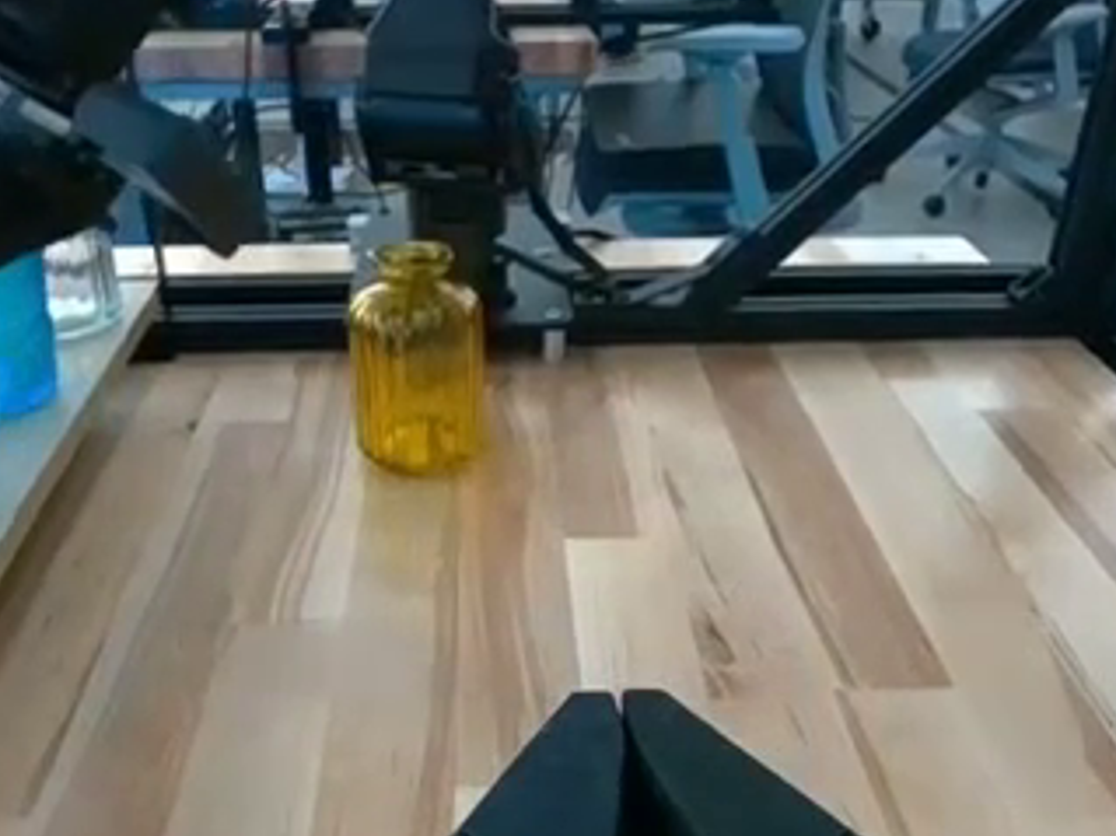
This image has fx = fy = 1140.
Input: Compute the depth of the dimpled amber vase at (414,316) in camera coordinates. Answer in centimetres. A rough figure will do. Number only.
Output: 50
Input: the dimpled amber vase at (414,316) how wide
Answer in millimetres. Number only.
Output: 58
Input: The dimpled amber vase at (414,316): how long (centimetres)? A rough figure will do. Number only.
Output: 10
